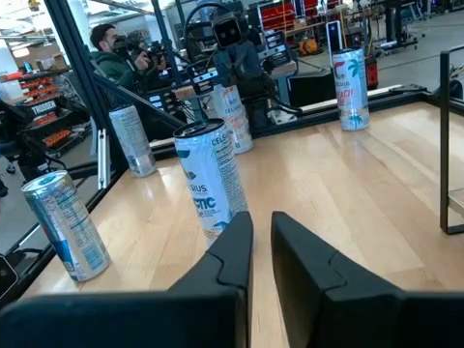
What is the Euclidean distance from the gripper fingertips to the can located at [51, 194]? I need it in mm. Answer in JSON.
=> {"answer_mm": 324}
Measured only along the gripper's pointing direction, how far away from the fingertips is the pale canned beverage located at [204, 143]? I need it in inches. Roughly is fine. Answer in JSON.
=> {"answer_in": 8}
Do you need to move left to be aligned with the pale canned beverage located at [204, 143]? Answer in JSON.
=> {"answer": true}
